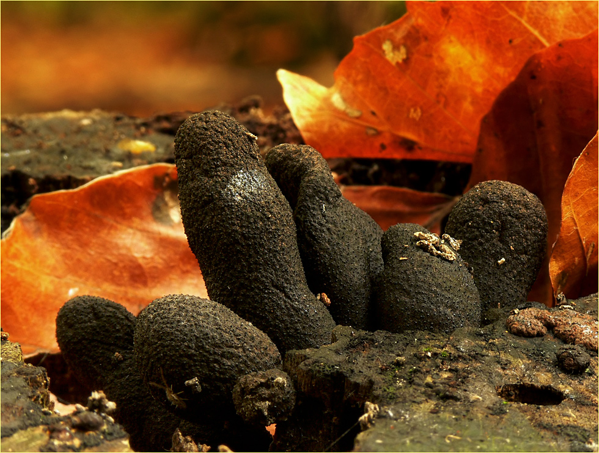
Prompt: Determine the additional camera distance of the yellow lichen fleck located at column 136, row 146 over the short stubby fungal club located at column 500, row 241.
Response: 9.5 cm.

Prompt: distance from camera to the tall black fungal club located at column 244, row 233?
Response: 17.3 cm.

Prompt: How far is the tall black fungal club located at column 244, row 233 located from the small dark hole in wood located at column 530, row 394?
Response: 5.8 cm.

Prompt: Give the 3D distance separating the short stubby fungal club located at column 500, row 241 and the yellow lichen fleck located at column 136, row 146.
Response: 13.3 cm.

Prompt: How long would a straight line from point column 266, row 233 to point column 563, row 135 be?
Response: 9.2 cm.

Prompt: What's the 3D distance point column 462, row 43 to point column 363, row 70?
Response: 2.7 cm.

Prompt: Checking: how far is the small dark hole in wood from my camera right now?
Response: 16.8 cm.

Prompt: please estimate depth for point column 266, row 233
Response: 17.4 cm.

